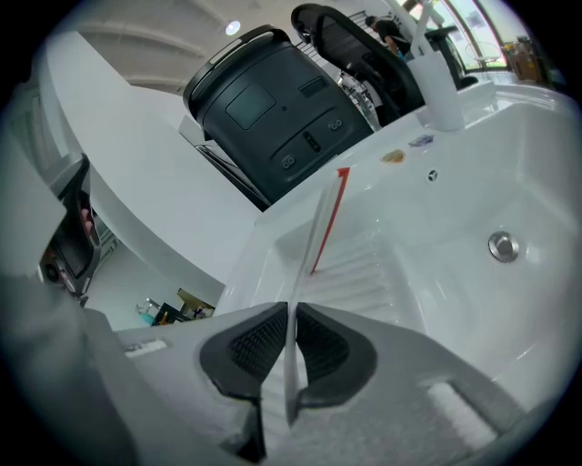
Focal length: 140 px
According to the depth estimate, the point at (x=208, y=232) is twenty-three centimetres from the camera.
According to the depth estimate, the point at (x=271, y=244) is twenty-four centimetres from the camera.
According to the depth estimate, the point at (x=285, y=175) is fifty centimetres from the camera.
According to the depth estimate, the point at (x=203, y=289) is twenty-five centimetres from the camera.
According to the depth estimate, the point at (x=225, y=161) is eighty-two centimetres from the camera.
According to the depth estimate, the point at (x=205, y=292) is twenty-six centimetres from the camera.
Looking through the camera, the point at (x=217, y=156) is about seventy-eight centimetres away.
